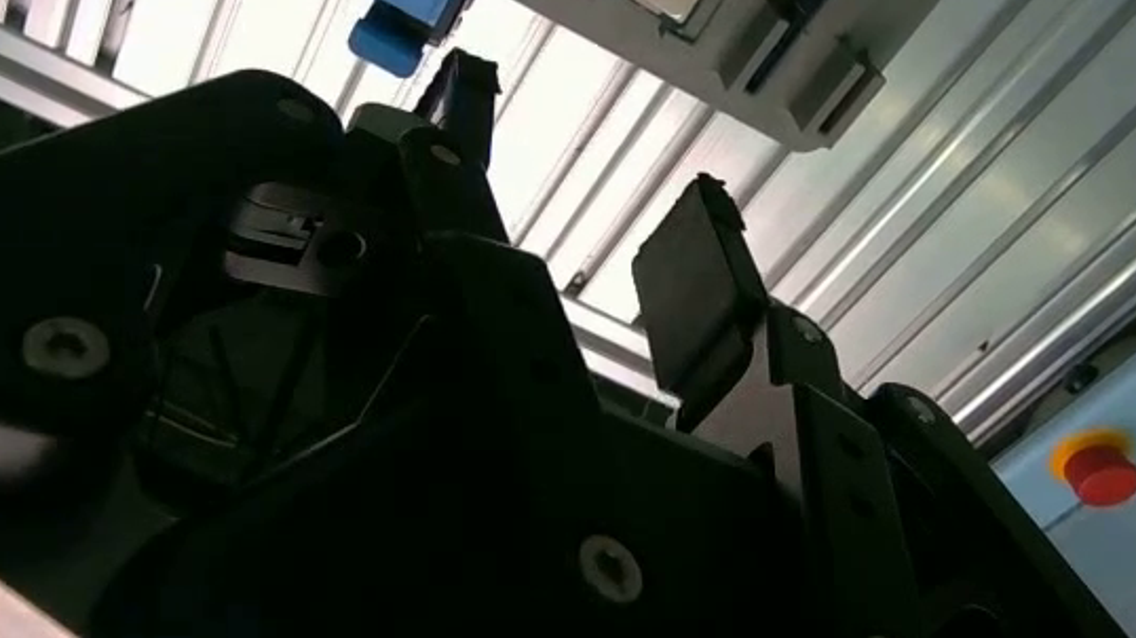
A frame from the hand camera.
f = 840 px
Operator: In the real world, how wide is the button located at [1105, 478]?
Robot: about 2.9 centimeters
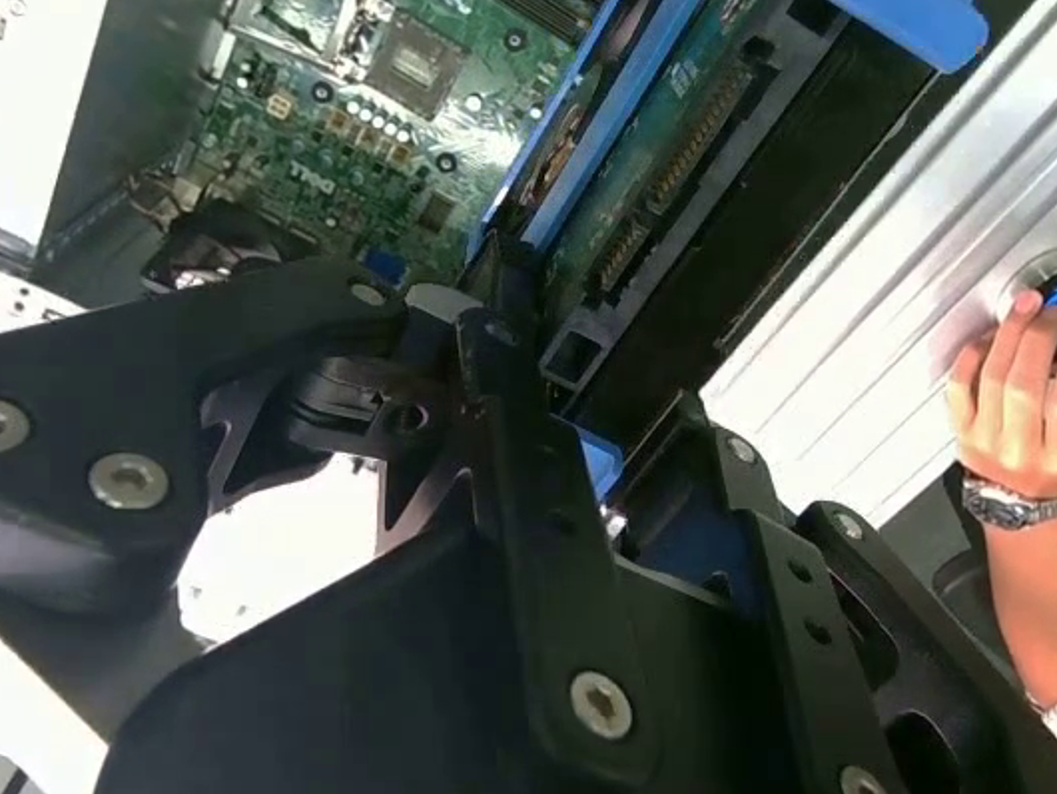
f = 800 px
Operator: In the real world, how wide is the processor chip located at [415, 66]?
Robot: about 4.0 centimeters
